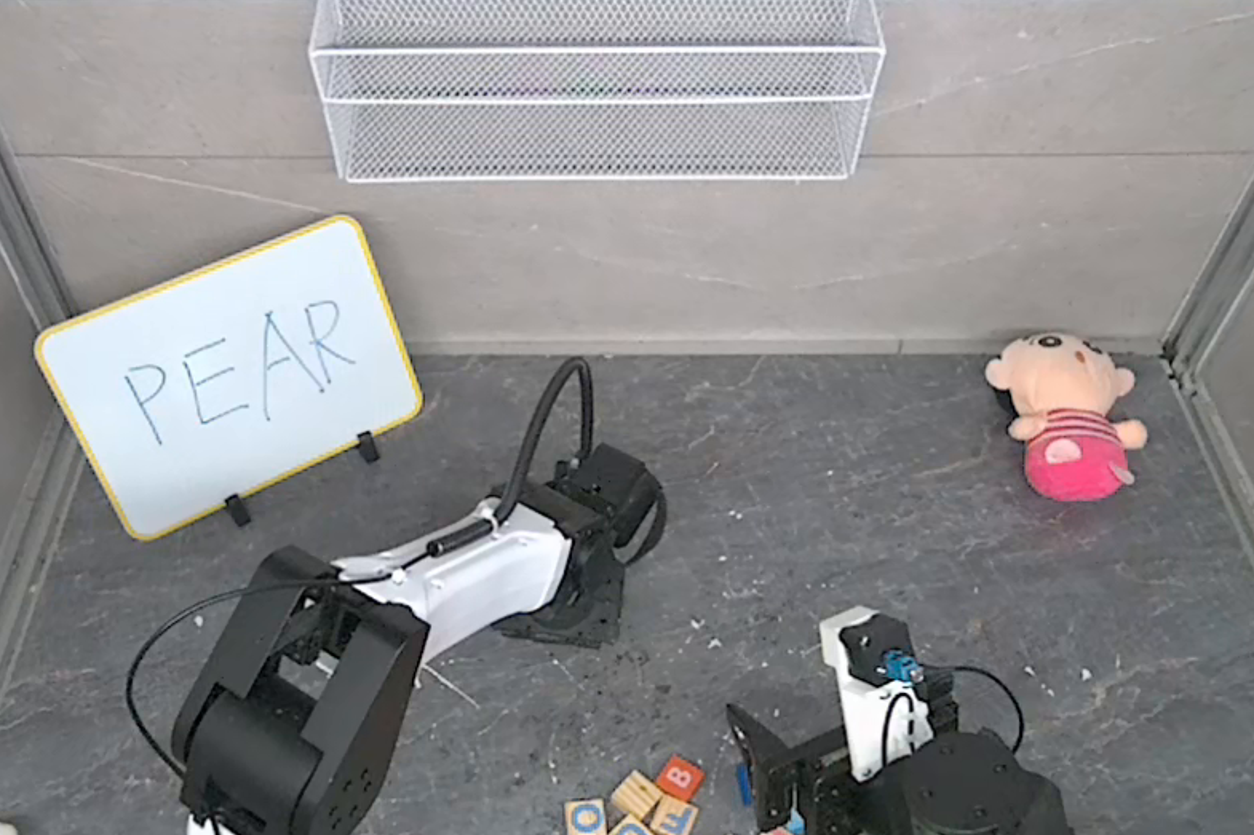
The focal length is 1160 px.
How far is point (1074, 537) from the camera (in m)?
1.086
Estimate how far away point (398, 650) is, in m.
0.553
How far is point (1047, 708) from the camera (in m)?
0.976
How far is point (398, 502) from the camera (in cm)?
111.5
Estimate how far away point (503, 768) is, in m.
0.940
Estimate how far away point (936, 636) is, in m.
1.019
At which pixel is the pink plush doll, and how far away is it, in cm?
(1064, 391), 111.3 cm
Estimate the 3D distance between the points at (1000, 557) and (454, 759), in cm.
52.9
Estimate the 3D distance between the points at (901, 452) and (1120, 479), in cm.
19.9
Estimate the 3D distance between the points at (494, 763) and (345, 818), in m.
0.375
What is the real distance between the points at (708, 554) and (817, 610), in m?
0.110
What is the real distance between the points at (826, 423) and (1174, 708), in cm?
40.2
